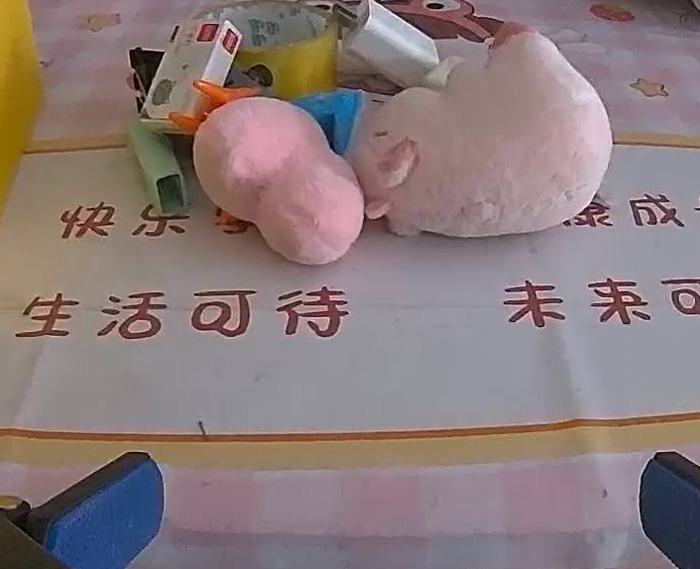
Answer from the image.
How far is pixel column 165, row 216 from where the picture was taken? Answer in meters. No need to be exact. Looks like 0.34 m.
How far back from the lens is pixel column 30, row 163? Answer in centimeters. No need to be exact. 38 cm.
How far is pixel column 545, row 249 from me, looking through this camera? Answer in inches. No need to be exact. 13 in, roughly.
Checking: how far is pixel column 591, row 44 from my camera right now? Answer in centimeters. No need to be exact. Somewhere near 50 cm.
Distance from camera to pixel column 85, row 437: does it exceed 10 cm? Yes.
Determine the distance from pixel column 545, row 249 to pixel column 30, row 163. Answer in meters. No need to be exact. It comes to 0.27 m.
